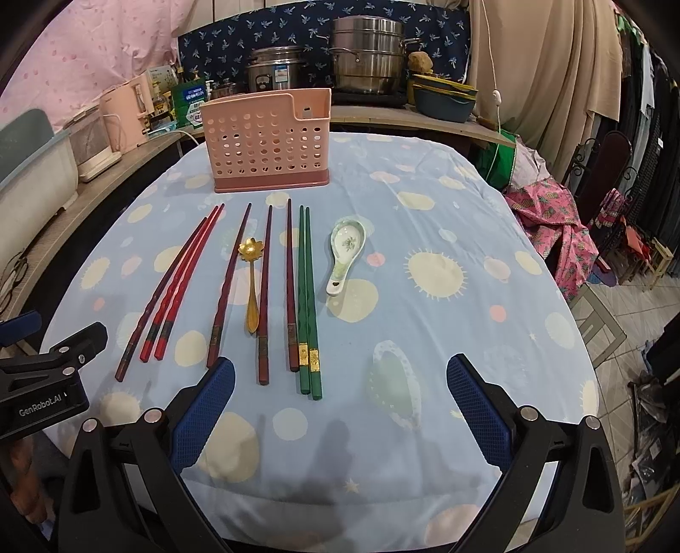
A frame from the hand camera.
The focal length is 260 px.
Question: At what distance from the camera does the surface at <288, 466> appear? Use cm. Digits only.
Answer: 14.1

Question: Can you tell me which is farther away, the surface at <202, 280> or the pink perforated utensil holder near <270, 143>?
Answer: pink perforated utensil holder near <270, 143>

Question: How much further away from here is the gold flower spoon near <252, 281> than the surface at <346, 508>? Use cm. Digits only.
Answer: 12.5

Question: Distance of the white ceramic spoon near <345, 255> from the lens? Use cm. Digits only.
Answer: 27.1

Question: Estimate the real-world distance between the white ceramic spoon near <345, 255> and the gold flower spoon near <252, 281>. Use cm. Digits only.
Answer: 9.8

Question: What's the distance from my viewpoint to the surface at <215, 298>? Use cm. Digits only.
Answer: 23.2

